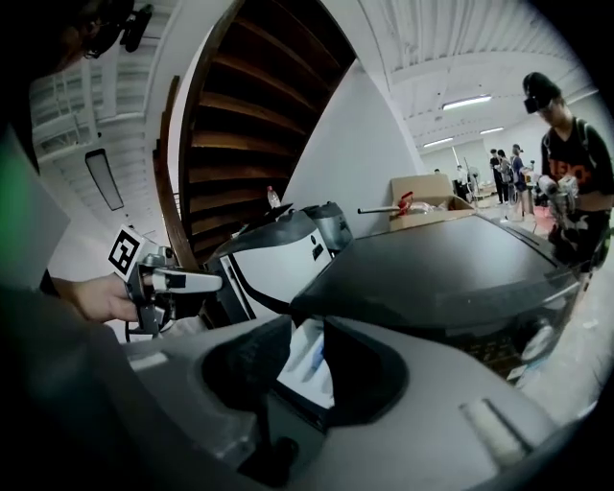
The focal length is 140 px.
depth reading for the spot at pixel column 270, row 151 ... 129.7 cm
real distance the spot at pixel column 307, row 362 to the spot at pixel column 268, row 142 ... 168.2 cm
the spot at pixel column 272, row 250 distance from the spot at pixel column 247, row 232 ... 18.9 cm
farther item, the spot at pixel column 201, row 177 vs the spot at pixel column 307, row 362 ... the spot at pixel column 201, row 177
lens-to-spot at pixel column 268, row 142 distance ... 127.2 cm
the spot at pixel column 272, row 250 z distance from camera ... 57.7 cm
